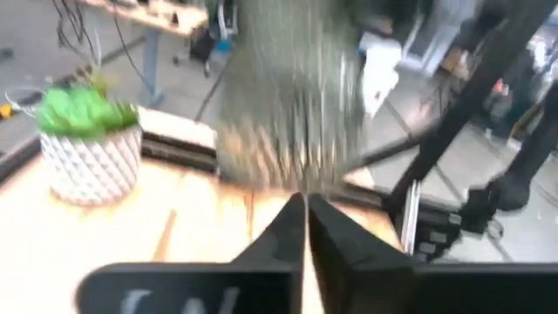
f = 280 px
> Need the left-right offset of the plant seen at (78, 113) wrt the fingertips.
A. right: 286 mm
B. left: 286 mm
B
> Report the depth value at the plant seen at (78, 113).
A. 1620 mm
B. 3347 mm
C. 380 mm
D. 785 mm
C
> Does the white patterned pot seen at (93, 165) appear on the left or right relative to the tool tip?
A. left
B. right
A
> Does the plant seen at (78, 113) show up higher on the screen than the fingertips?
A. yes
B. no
A
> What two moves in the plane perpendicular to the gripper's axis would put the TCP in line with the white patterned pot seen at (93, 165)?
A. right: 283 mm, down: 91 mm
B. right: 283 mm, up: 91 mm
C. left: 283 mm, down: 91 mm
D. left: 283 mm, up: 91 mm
C
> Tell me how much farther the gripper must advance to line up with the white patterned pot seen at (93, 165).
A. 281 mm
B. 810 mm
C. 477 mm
A
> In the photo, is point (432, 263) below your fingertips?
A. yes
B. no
A
